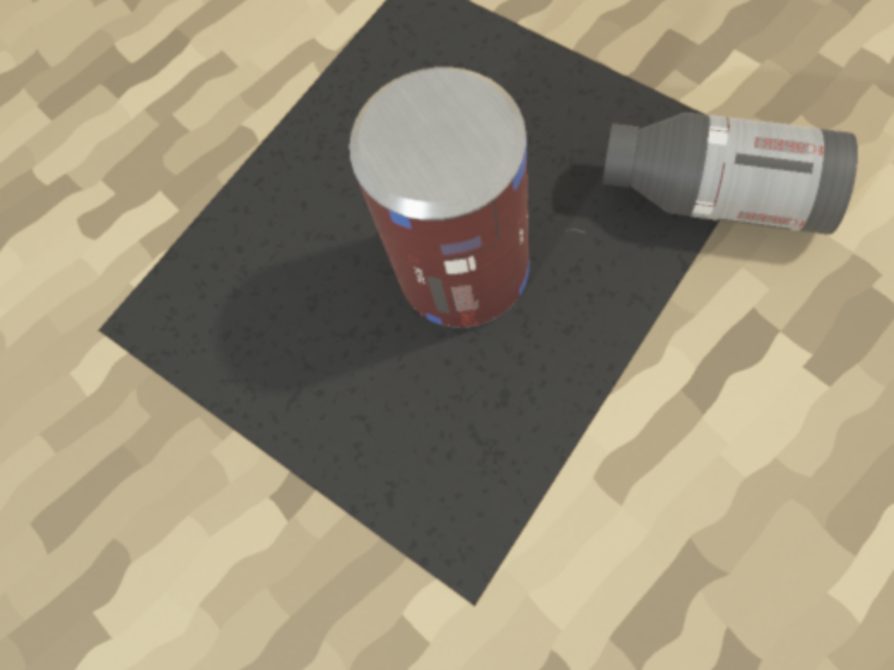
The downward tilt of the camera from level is 70°.
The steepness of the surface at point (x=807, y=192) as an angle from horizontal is 45°.
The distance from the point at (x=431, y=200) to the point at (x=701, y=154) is 15 cm.
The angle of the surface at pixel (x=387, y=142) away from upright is 90°.
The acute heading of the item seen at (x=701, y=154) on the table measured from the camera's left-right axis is 12°.
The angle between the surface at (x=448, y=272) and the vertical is 0°.
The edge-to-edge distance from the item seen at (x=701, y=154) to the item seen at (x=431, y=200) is 5 cm.
